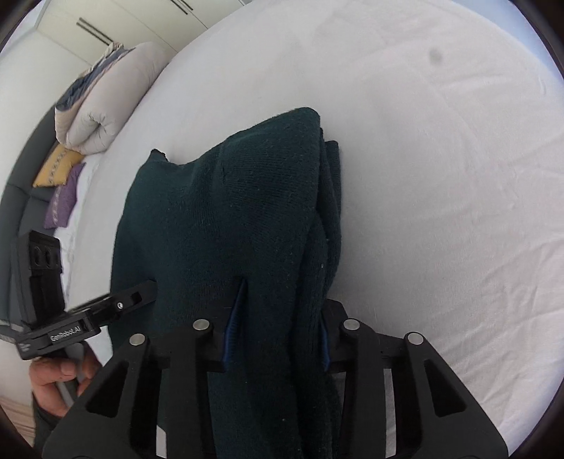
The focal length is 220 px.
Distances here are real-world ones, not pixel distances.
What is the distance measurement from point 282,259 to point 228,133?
0.192 meters

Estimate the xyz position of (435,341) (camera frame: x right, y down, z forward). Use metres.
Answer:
(0.085, 0.061, 0.080)

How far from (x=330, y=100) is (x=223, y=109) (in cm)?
16.0

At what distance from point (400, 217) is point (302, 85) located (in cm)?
17.2

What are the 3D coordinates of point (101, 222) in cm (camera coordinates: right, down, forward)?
(-45.4, -1.1, 43.7)

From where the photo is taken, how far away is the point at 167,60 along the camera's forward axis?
88.8 centimetres

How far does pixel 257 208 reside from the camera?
110 millimetres

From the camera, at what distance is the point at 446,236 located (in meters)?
0.093

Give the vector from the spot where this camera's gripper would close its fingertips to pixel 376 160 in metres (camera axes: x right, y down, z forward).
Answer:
(0.067, -0.081, 0.001)

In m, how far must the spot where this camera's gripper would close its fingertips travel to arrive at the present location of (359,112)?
0.146

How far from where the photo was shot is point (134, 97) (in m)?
0.754

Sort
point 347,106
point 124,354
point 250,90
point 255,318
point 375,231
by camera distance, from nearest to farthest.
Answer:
point 124,354 → point 255,318 → point 375,231 → point 347,106 → point 250,90

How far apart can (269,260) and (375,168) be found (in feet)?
0.303

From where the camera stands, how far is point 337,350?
0.064 meters

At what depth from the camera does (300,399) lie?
0.244ft

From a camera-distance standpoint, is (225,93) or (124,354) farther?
(225,93)

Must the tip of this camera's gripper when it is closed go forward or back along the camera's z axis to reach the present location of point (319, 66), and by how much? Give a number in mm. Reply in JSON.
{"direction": "forward", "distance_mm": 62}

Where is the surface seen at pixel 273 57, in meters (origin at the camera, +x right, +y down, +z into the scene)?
(-0.003, -0.252, 0.252)

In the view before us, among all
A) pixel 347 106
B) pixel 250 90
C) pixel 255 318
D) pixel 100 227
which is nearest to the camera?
pixel 255 318

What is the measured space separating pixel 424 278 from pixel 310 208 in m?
0.075

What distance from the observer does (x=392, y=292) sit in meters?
0.103

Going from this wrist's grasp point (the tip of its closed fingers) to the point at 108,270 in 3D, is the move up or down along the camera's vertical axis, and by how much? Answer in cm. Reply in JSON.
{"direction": "down", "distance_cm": 4.6}

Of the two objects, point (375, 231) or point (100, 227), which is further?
point (100, 227)

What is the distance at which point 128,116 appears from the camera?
76.0 cm

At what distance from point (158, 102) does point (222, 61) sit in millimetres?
302

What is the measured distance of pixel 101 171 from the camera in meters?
0.694
